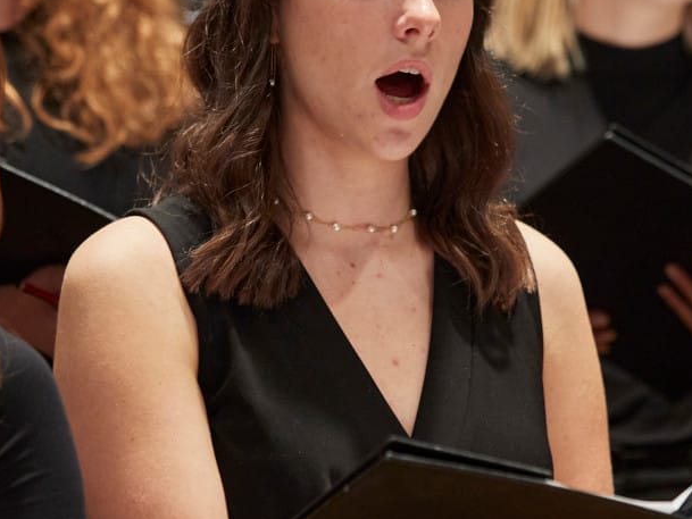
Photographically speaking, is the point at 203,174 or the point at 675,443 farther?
the point at 675,443

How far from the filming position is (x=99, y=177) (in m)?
5.27

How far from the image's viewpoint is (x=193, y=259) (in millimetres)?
3880

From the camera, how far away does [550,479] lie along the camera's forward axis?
123 inches

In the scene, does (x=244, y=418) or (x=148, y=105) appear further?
(x=148, y=105)

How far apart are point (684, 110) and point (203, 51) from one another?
1749 mm

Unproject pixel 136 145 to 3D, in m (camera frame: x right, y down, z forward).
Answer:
(-0.25, -0.14, 5.34)

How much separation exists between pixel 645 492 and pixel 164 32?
2.97 feet

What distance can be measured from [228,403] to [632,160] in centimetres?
98

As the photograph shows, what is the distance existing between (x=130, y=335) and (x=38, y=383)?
3.8 inches

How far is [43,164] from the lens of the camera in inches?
205

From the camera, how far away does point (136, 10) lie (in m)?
5.66

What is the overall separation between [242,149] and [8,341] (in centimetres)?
35

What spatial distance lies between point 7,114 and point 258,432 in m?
1.44

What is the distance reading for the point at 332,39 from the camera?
13.1 ft

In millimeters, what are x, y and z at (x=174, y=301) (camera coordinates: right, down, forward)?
(-149, 36, 3846)

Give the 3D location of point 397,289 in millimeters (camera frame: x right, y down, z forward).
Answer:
(47, 27, 4087)

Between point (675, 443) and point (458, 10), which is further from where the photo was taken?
point (675, 443)

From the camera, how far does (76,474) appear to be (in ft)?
12.2

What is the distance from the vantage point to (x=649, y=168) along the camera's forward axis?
4.74 metres

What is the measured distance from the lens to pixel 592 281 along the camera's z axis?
16.7ft
